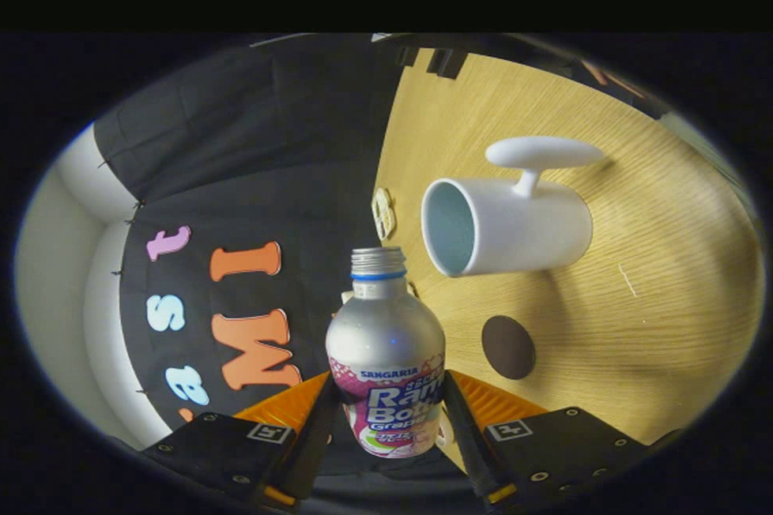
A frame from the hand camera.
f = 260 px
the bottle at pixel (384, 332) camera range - 10.6 cm.
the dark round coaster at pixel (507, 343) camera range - 23.4 cm.
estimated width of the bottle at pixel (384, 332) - 5.4 cm.
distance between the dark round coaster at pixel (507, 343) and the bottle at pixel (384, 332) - 18.5 cm.
